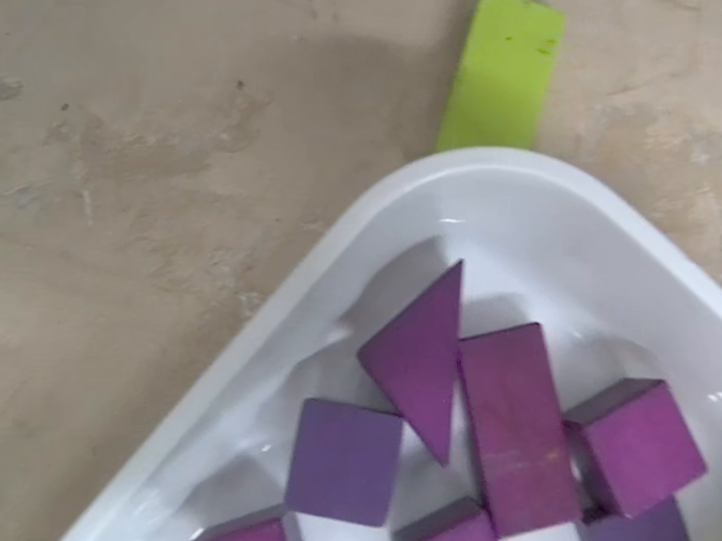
What width must the gripper clear to close on the dark purple cube @ (343,467)?
1: 5 centimetres 2: 3 centimetres 3: 10 centimetres
2
What's the depth to the dark-purple wooden cube @ (635,442)?
1: 20 centimetres 2: 3 centimetres 3: 10 centimetres 4: 5 centimetres
1
From this vantage point, how far off is the dark purple cube @ (343,467)?
1: 19 centimetres 2: 6 centimetres 3: 3 centimetres 4: 11 centimetres
1
